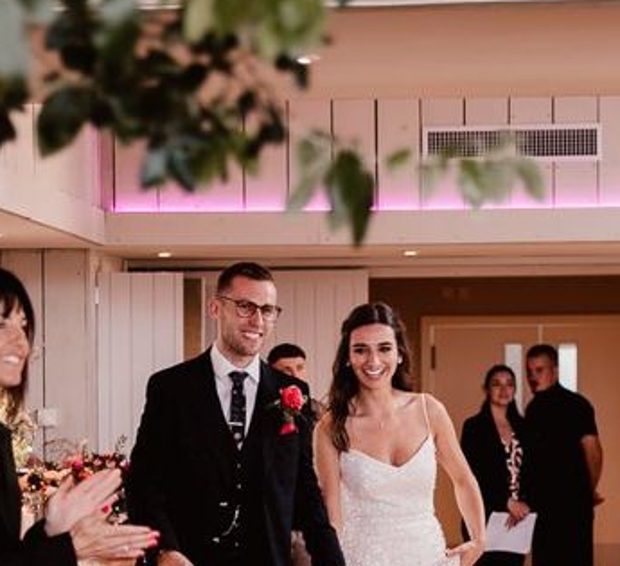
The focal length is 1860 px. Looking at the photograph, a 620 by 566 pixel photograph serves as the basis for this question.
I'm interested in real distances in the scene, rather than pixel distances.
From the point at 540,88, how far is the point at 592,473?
17.3 ft

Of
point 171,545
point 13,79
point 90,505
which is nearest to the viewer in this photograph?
point 13,79

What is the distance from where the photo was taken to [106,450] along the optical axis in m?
9.81

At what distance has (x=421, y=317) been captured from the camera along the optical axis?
15.8 metres

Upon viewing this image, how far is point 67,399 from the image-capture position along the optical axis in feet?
31.5

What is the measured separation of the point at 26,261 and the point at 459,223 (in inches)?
90.8

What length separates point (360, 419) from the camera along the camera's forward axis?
566 cm

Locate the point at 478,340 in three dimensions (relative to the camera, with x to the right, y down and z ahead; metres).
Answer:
(1.44, 0.49, 15.88)

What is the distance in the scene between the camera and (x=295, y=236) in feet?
32.3

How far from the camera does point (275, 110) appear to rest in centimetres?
183

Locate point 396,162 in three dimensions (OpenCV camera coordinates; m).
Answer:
(0.08, -0.11, 1.76)

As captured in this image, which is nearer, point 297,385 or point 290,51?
point 290,51

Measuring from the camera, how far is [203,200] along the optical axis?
32.4 ft

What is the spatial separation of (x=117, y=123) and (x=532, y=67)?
3.46 meters

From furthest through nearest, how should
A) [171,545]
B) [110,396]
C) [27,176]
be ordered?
[110,396], [27,176], [171,545]

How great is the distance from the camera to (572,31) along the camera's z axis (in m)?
4.30

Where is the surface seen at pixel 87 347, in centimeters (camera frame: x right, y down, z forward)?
(-115, 33, 957)

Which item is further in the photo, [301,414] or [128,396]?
[128,396]

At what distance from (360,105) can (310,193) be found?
847 cm

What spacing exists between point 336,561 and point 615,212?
519cm

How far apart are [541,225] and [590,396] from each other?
611 centimetres

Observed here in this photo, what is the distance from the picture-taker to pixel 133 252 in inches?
404

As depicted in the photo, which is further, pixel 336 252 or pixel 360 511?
pixel 336 252
